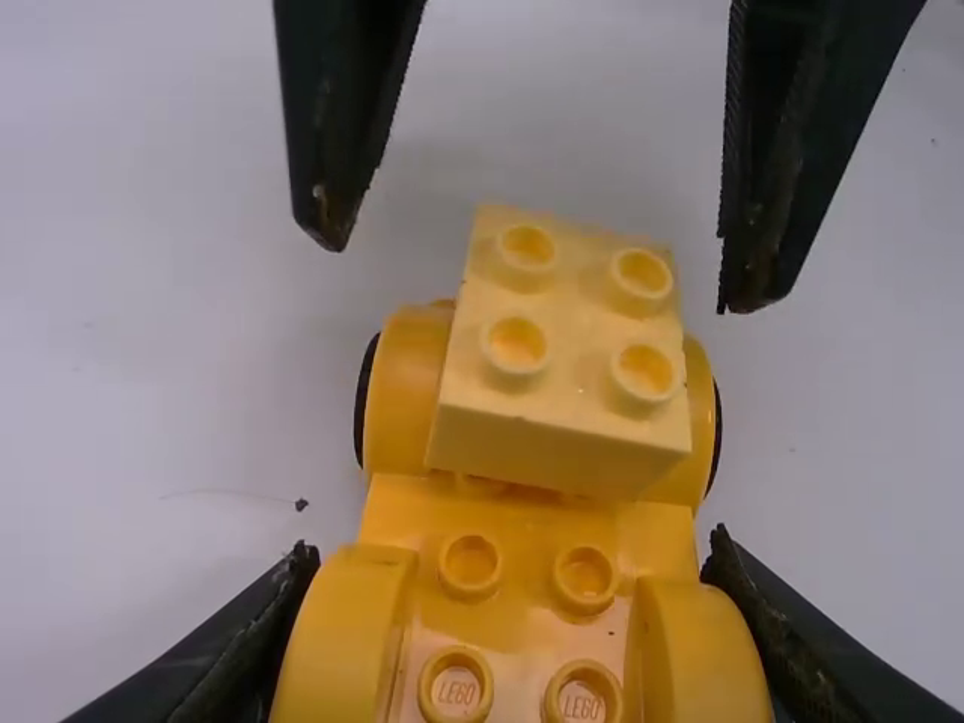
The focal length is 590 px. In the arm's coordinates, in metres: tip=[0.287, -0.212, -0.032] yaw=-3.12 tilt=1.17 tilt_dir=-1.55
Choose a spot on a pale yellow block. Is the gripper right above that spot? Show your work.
Pale yellow block: pixel (558, 362)
Where the gripper would land: (497, 580)
Offset right in the image ≈ 0.007 m
Offset up in the image ≈ 0.016 m
Image right, in the arm's axes = (cos(yaw), sin(yaw)) = (cos(-3.12), sin(-3.12)) = (-1.000, -0.022)
Image up, in the arm's axes = (-sin(yaw), cos(yaw)) = (0.022, -1.000)
Move = offset right × image right + offset up × image up = 0.007 × (-1.000, -0.022) + 0.016 × (0.022, -1.000) = (-0.007, -0.016) m
Target = tip + move = (0.287, -0.212) + (-0.007, -0.016) = (0.280, -0.228) m
Distance to move = √((-0.007)² + (-0.016)²) = 0.017 m
Lined up (within 0.02 m)? 0.017 < 0.02, so yes
